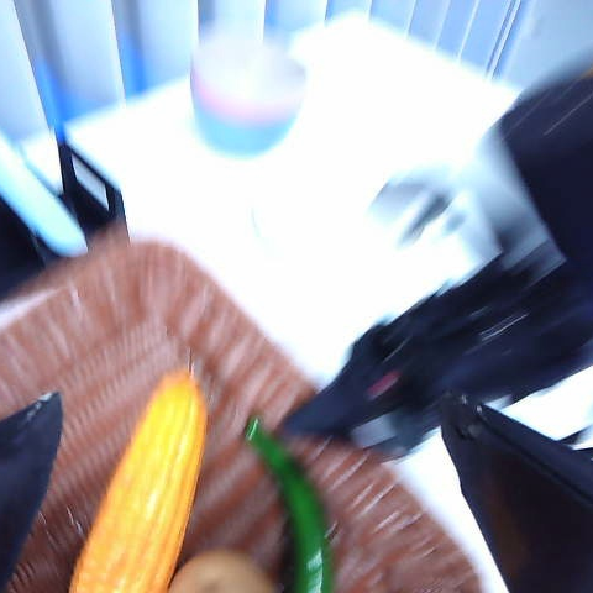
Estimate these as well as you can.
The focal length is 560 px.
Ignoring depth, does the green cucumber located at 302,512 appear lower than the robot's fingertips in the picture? yes
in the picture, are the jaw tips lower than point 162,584 no
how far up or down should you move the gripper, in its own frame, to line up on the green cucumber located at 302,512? down by 17.6 centimetres
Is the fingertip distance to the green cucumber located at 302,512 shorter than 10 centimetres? no
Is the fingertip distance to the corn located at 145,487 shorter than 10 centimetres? no
